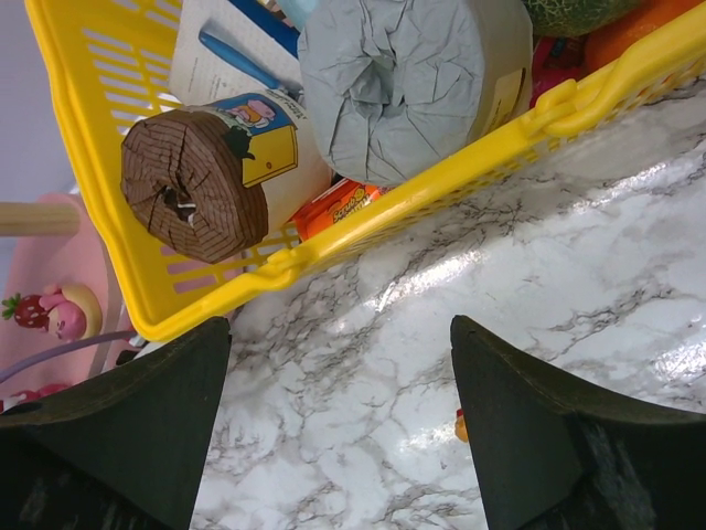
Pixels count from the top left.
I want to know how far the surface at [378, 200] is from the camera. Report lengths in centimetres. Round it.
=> about 22 centimeters
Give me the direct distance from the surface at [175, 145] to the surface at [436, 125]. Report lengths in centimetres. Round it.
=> about 16 centimeters
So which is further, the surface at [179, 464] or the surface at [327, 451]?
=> the surface at [327, 451]
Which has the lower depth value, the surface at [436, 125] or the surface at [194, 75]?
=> the surface at [436, 125]
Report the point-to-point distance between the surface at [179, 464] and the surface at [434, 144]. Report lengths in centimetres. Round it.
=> about 17 centimeters
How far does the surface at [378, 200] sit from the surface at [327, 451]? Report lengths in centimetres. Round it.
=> about 42 centimeters
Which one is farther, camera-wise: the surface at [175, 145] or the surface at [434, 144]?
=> the surface at [175, 145]
